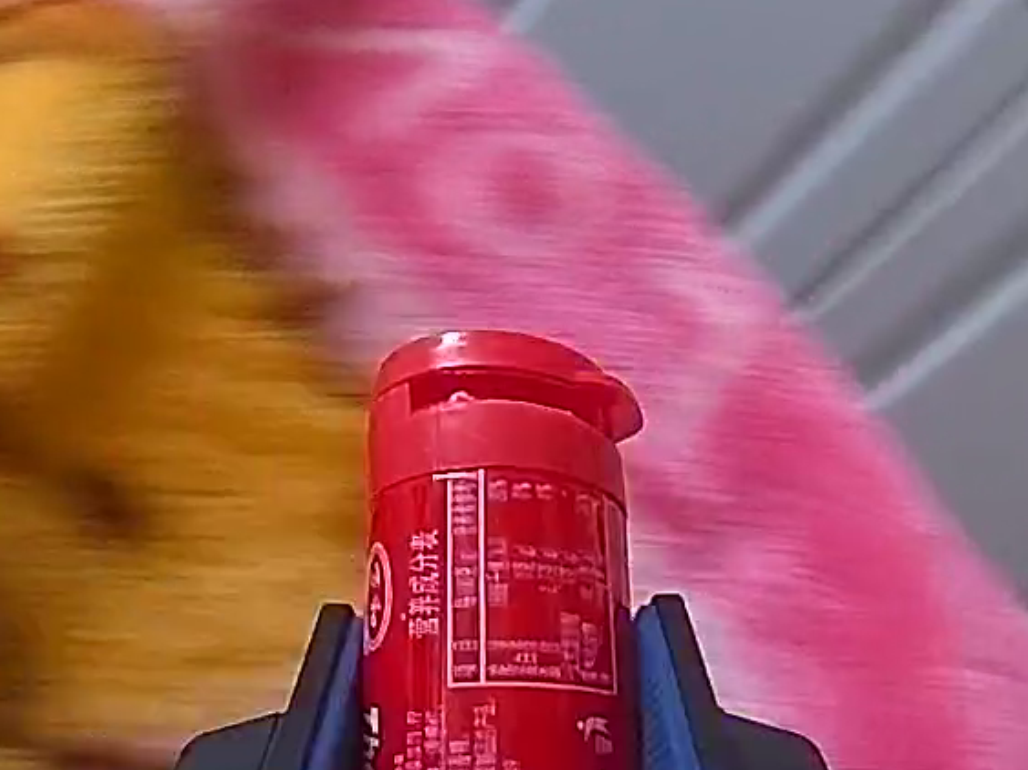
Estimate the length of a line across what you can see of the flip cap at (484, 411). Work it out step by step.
Real size ≈ 3.0 cm
Edges: (371, 406), (643, 420)
Apparent size = √((643 − 371)² + (420 − 406)²) = 272 px
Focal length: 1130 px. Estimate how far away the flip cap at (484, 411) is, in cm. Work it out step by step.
Distance = focal length × real size ÷ apparent size = 1130 × 3.0 ÷ 272 = 12.5 cm
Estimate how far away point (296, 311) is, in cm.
19.7
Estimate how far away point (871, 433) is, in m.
0.245
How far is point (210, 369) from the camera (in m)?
0.183
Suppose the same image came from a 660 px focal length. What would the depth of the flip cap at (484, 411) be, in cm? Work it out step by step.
Distance = focal length × real size ÷ apparent size = 660 × 3.0 ÷ 272 = 7.3 cm
